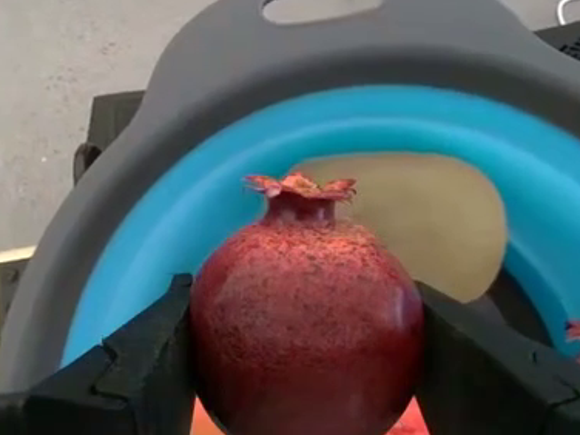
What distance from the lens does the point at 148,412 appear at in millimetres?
64

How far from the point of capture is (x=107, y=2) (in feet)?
4.336

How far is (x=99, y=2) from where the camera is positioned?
132.2 centimetres

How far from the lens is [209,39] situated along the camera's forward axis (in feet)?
0.434

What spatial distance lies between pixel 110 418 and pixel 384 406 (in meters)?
0.053

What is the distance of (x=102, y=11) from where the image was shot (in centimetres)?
131.4

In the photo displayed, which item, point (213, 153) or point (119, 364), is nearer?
point (119, 364)

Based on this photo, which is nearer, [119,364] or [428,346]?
[119,364]

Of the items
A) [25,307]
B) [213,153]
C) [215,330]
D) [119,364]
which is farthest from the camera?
[213,153]

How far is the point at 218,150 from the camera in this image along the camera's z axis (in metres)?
0.136

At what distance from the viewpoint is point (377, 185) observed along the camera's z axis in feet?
0.445

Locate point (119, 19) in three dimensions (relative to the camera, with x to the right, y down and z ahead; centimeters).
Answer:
(-46.0, -53.4, 130.7)

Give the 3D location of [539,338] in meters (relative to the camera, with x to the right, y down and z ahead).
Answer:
(0.089, 0.043, 0.185)

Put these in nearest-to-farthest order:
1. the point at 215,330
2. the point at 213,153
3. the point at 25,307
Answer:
the point at 215,330, the point at 25,307, the point at 213,153

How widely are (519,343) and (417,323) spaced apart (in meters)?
0.018

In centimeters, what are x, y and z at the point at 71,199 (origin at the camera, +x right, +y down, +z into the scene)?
(-5.5, -0.4, 12.1)

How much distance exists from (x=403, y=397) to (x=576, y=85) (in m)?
0.094

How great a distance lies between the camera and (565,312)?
0.549ft

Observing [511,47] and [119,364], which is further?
[511,47]

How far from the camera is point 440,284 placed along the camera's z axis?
137 millimetres

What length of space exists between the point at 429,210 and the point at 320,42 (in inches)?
2.10

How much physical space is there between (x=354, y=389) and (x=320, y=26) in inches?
3.64

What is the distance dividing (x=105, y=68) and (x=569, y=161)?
1312 mm
